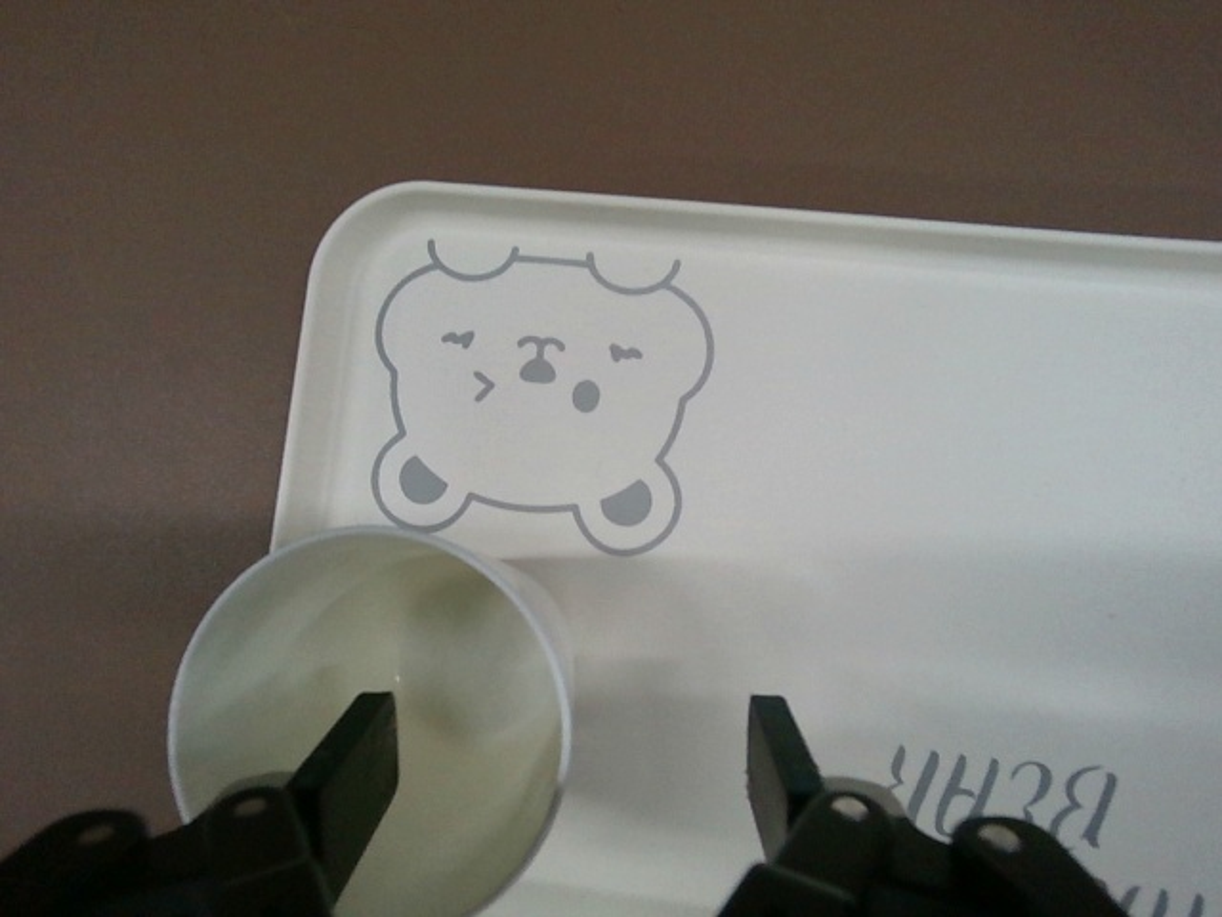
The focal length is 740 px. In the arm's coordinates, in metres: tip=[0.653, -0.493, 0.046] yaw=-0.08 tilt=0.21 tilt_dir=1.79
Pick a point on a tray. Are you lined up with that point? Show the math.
Tray: at (884, 472)
Going straight down, the gripper lands at: (570, 746)
Offset right in the image ≈ 0.087 m
Offset up in the image ≈ 0.064 m
Image right, in the arm's axes = (cos(yaw), sin(yaw)) = (cos(-0.08), sin(-0.08)) = (0.997, -0.080)
Image up, in the arm's axes = (-sin(yaw), cos(yaw)) = (0.080, 0.997)
Move = offset right × image right + offset up × image up = 0.087 × (0.997, -0.080) + 0.064 × (0.080, 0.997) = (0.092, 0.057) m
Goal = tip + move = (0.653, -0.493) + (0.092, 0.057) = (0.745, -0.436) m
Distance to move = √(0.092² + 0.057²) = 0.108 m
Lined up (within 0.02 m)? 0.108 ≥ 0.02, so no
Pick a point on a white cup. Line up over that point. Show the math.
White cup: at (346, 612)
Going straight down, the gripper lands at: (570, 746)
Offset right in the image ≈ -0.056 m
Offset up in the image ≈ 0.030 m
Image right, in the arm's axes = (cos(yaw), sin(yaw)) = (cos(-0.08), sin(-0.08)) = (0.997, -0.080)
Image up, in the arm's axes = (-sin(yaw), cos(yaw)) = (0.080, 0.997)
Move = offset right × image right + offset up × image up = -0.056 × (0.997, -0.080) + 0.030 × (0.080, 0.997) = (-0.053, 0.034) m
Goal = tip + move = (0.653, -0.493) + (-0.053, 0.034) = (0.600, -0.459) m
Distance to move = √((-0.053)² + 0.034²) = 0.063 m
Lined up before moving (within 0.02 m)? 0.063 ≥ 0.02, so no
